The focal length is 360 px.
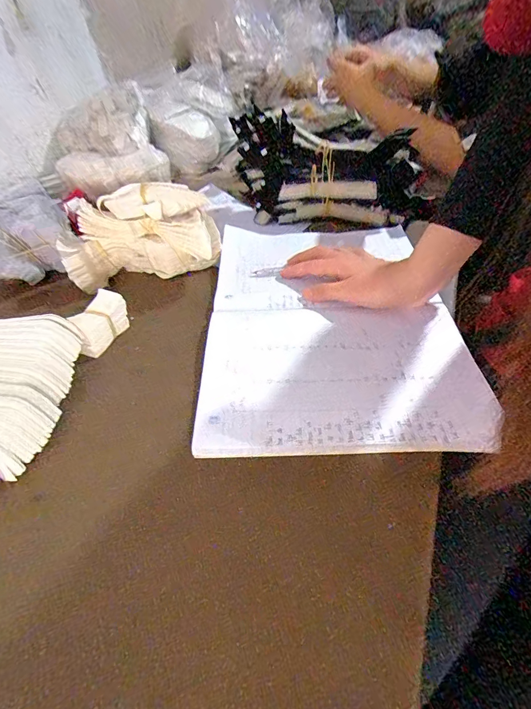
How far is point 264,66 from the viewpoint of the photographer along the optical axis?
0.916 meters

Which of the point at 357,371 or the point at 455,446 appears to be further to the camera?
the point at 357,371

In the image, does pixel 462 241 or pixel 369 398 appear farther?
pixel 462 241

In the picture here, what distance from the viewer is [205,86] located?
2.223 feet

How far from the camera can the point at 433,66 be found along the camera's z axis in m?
1.048

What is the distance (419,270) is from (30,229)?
458mm

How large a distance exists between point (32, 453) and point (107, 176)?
0.459 meters

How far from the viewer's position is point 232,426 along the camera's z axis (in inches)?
11.86

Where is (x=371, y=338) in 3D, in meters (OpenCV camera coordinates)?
(0.106, -0.016, 0.361)

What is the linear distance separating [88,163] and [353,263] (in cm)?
46.7

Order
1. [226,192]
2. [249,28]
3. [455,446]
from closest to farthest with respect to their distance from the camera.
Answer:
[455,446]
[226,192]
[249,28]

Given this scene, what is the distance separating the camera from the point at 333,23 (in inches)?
44.13

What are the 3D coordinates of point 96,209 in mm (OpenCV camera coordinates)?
(-201, -171, 430)

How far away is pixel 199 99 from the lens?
2.173ft

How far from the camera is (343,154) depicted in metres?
0.511

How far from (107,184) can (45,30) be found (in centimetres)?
28.6

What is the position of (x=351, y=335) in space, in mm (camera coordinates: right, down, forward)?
(87, -19, 364)

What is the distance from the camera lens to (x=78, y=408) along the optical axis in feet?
1.077

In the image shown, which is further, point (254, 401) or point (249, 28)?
point (249, 28)

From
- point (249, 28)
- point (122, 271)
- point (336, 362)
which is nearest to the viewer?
point (336, 362)

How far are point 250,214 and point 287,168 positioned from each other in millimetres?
104

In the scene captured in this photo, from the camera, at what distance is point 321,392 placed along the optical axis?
32.3 centimetres

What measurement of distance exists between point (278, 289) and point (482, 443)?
25.2 cm
